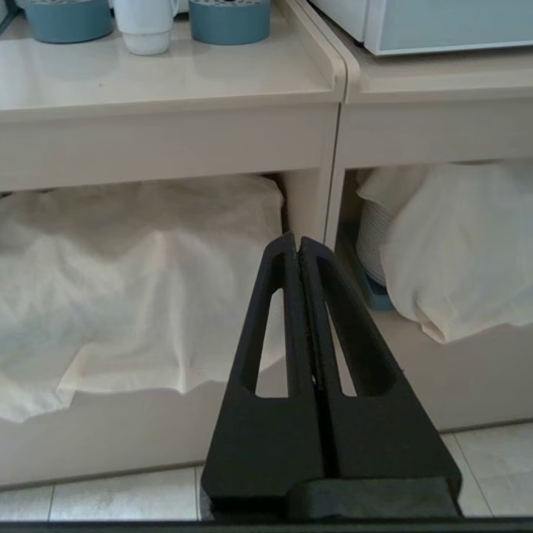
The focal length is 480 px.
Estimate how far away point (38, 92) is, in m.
0.55
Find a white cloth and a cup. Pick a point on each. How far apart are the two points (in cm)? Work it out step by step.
White cloth: at (510, 234), depth ≈ 86.4 cm
Cup: at (152, 41), depth ≈ 62.9 cm
Difference in the image plane ≈ 64.0 cm
Depth difference = 86.4 - 62.9 = 23.5 cm
Distance = √(difference in the image plane² + depth difference²) = √(64.0² + 23.5²) = 68.2 cm
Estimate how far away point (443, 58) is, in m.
0.64
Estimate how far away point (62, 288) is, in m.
0.81
